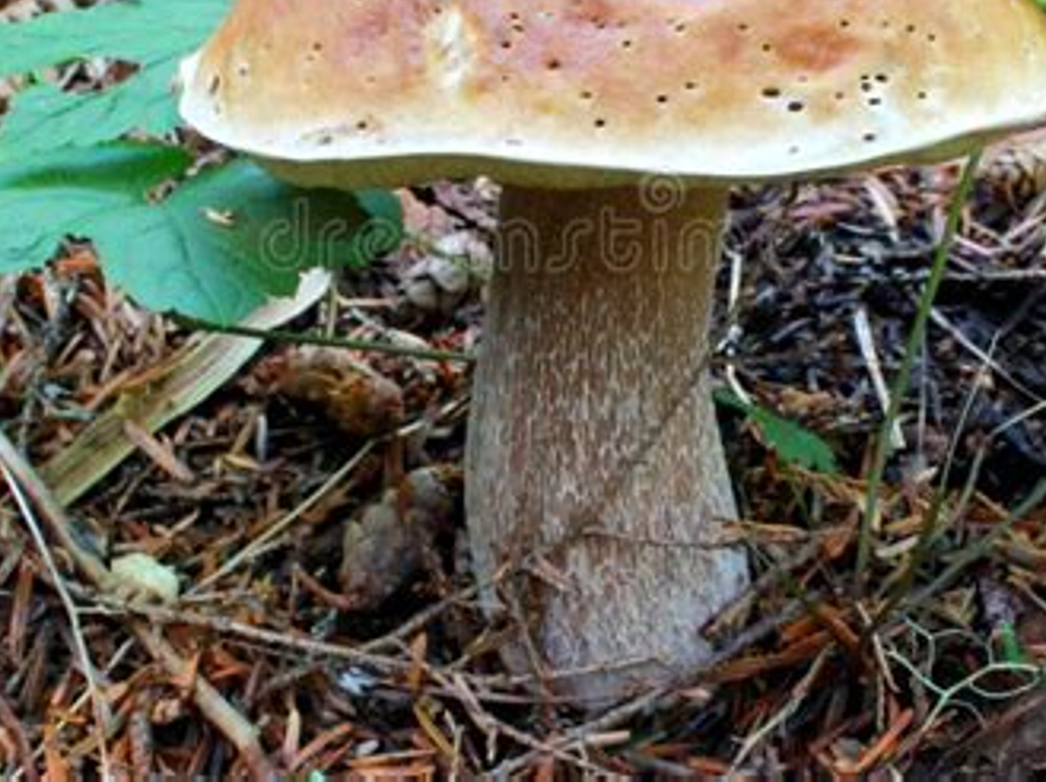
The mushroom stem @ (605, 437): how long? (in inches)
It's 4in long.

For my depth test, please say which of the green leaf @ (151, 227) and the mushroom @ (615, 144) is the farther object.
I think the green leaf.

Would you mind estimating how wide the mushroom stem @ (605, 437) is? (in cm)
About 4cm.

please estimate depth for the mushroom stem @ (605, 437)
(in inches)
Around 15in.

